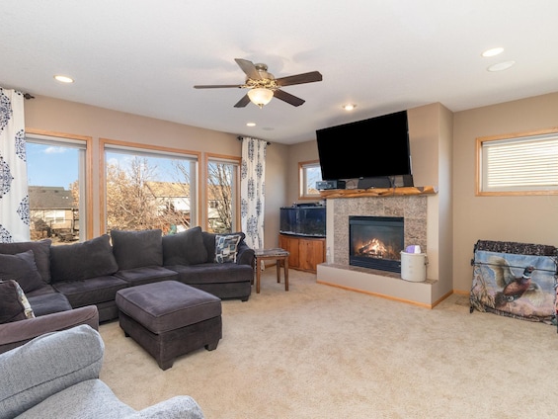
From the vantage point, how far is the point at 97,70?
2774mm

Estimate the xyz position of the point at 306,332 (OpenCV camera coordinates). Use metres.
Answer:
(0.27, 1.24, 3.02)

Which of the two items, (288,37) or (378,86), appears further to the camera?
(378,86)

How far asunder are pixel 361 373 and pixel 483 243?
2.62 meters

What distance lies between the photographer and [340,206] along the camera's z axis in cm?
502

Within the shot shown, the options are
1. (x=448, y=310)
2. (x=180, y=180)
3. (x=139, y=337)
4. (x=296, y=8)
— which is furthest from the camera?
(x=180, y=180)

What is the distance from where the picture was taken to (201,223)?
5.04m

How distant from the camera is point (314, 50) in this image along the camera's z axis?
2488 mm

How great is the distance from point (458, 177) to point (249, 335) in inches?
140

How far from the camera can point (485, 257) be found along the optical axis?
12.0 feet

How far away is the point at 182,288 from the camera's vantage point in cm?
290

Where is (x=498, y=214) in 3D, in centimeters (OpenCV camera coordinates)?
(286, 7, 404)

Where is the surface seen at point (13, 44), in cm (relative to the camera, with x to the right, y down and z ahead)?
(-212, -131, 229)

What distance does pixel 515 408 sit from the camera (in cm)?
196

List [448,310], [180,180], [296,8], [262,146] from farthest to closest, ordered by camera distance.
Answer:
[262,146], [180,180], [448,310], [296,8]

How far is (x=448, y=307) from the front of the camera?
12.5 feet

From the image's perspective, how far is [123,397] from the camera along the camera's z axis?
1.96m

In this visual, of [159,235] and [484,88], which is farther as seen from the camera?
[159,235]

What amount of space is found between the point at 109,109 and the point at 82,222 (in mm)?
1566

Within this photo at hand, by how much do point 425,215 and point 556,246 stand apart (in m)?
1.42

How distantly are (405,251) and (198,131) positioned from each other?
367cm

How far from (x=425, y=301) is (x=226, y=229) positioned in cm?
345

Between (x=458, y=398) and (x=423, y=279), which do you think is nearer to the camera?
(x=458, y=398)
